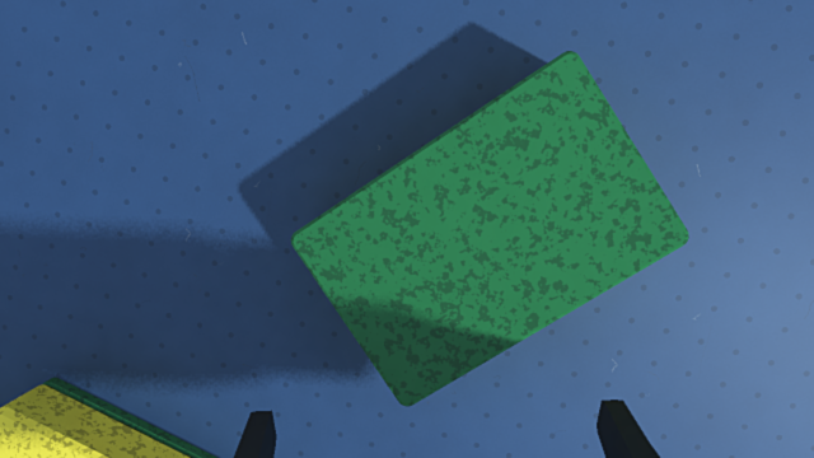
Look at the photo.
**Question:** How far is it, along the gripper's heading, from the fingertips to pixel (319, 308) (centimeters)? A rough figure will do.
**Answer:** ~6 cm

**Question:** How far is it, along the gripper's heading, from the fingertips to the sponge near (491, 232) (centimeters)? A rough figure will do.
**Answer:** ~4 cm

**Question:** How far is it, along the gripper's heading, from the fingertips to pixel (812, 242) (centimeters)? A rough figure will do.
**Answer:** ~5 cm

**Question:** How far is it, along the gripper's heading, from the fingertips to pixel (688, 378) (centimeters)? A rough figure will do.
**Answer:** ~4 cm

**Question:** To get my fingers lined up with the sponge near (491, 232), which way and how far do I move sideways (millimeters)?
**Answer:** right by 17 mm

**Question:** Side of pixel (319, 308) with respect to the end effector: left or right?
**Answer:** left

